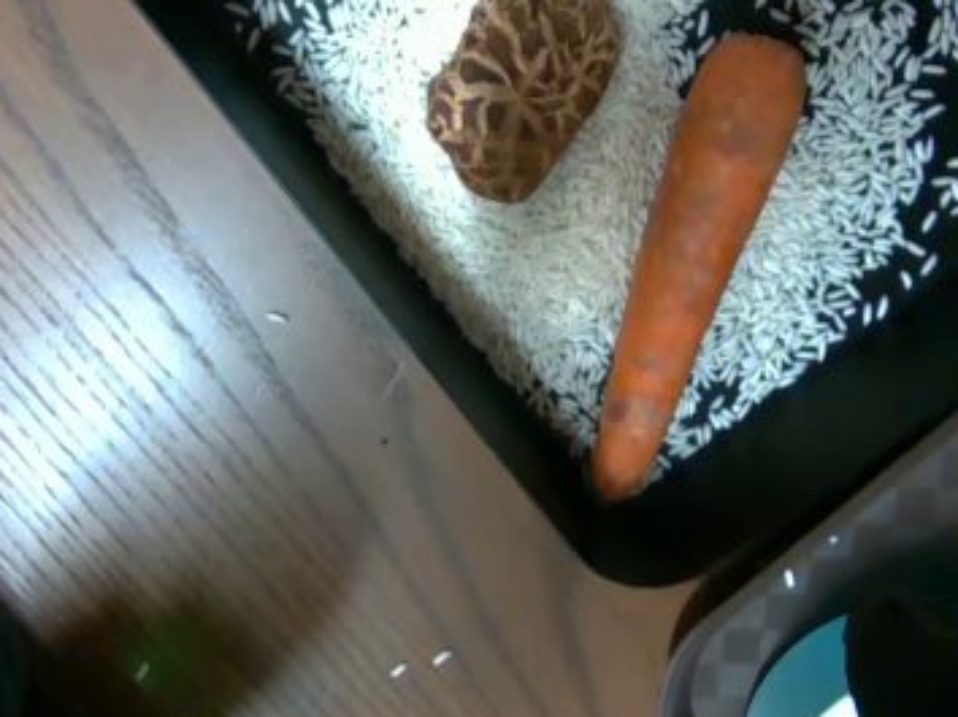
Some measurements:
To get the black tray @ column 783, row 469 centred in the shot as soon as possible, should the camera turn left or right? Right
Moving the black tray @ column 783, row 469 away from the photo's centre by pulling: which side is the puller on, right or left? Right
